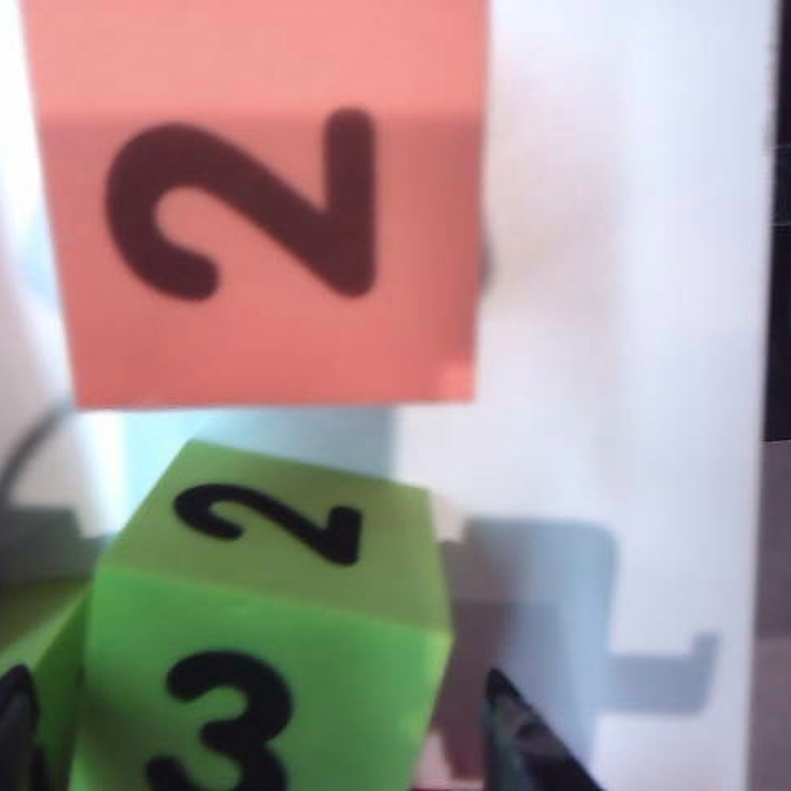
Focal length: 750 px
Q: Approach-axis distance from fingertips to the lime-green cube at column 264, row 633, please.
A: 0.4 in
